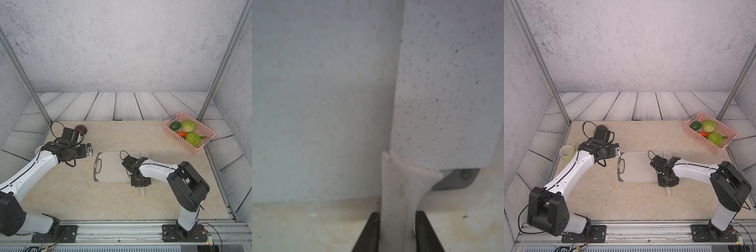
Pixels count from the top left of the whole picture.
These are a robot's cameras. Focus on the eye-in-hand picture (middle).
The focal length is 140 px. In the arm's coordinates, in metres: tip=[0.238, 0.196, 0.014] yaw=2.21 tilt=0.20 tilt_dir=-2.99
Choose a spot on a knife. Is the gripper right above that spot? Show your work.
Knife: pixel (447, 87)
Where the gripper would land: (397, 211)
Error right in the image ≈ 0.022 m
Error up in the image ≈ 0.075 m
Image right, in the arm's axes = (cos(yaw), sin(yaw)) = (cos(2.21), sin(2.21)) = (-0.597, 0.803)
Image up, in the arm's axes = (-sin(yaw), cos(yaw)) = (-0.803, -0.597)
Move = error right * image right + error up * image up = 0.022 * (-0.597, 0.803) + 0.075 * (-0.803, -0.597) = (-0.073, -0.027) m
Target = tip + move = (0.238, 0.196) + (-0.073, -0.027) = (0.165, 0.169) m
Distance to move = sqrt((-0.073)^2 + (-0.027)^2) = 0.078 m
Lined up (within 0.02 m)? 0.078 >= 0.02, so no
